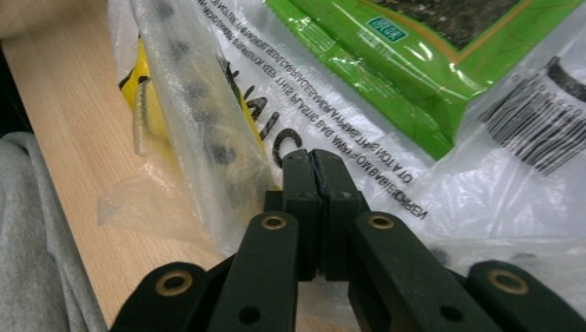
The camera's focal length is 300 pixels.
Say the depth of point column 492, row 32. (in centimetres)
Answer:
Depth: 9.4 centimetres.
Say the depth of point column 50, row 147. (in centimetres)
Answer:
Depth: 18.6 centimetres.
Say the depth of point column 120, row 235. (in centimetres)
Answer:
Depth: 15.1 centimetres.
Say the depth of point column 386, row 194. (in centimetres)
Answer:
Depth: 10.4 centimetres.
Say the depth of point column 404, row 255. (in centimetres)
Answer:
Depth: 6.1 centimetres.
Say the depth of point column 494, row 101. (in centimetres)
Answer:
Depth: 10.1 centimetres.
